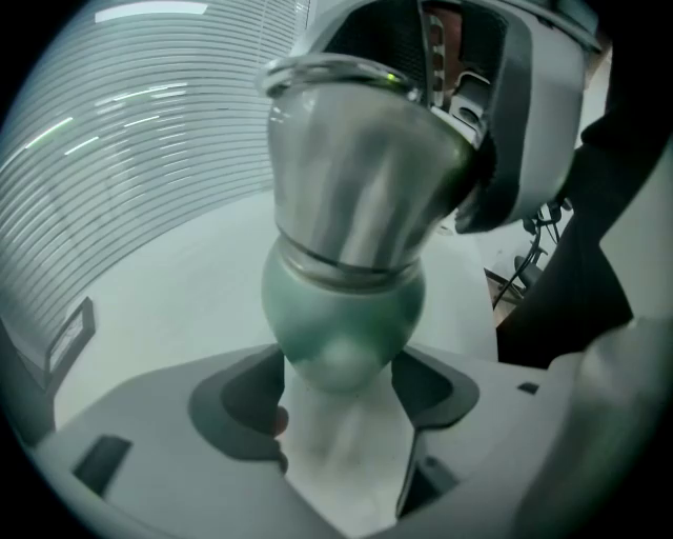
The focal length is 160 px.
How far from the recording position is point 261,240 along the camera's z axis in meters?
0.244

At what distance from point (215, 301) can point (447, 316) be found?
25.9cm

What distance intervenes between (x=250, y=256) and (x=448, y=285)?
28.0 centimetres

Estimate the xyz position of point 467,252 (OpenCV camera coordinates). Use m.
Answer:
(0.259, -0.033, 0.263)

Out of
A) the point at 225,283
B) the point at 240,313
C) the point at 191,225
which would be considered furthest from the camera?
the point at 191,225

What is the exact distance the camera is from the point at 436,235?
0.299 meters

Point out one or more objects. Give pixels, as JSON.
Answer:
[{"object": "travel cup", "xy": [352, 201]}]

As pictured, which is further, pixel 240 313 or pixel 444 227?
pixel 444 227

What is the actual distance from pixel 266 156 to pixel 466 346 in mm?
635

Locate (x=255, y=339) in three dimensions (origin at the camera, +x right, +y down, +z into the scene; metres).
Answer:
(-0.073, 0.063, 0.124)

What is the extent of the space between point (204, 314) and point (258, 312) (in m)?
0.060

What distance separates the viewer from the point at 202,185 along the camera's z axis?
307mm

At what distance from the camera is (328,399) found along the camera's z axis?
0.319ft

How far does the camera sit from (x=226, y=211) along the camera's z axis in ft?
1.119

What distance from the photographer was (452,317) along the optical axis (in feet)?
0.503

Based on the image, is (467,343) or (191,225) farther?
(191,225)

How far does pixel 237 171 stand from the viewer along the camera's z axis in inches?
14.45

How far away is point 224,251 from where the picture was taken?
0.216 meters
